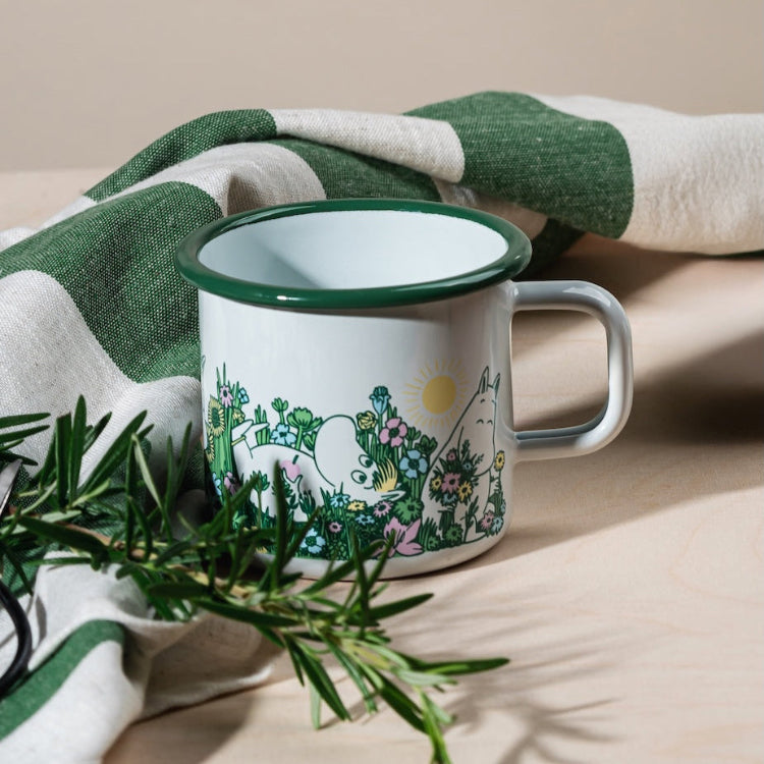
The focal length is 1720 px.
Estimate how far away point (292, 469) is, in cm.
41.7
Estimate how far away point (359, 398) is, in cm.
40.9
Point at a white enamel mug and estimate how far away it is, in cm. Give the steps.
Pixel: (379, 371)
Edges: (177, 264), (593, 450)
Size in the image = √((593 − 177)² + (450 − 264)²) = 456 px
True size ≈ 11.1 cm
Distance = focal length × true size ÷ size in the image = 1720 × 11.1 ÷ 456 = 41.9 cm
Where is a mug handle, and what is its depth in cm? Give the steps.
Pixel: (615, 369)
Edges: (581, 281), (581, 454)
Size in the image = 454 − 281 = 173 px
True size ≈ 4.5 cm
Distance = focal length × true size ÷ size in the image = 1720 × 4.5 ÷ 173 = 44.7 cm
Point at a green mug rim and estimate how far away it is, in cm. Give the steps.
Pixel: (349, 296)
Edges: (175, 263), (530, 254)
Size in the image = √((530 − 175)² + (263 − 254)²) = 355 px
True size ≈ 8.5 cm
Distance = focal length × true size ÷ size in the image = 1720 × 8.5 ÷ 355 = 41.2 cm
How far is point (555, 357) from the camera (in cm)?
57.4
